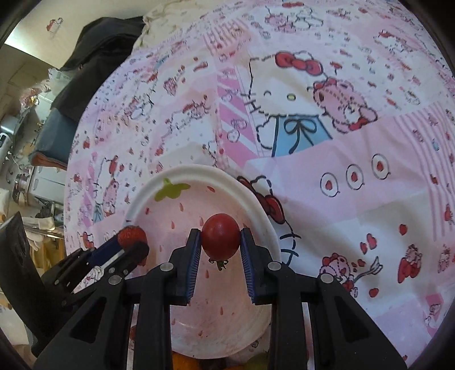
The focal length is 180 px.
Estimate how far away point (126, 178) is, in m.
0.238
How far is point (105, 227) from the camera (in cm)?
23.7
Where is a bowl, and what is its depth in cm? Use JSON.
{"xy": [220, 321], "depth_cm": 13.4}
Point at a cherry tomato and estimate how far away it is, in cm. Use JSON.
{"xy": [220, 233], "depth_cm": 11.2}
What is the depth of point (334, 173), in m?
0.106
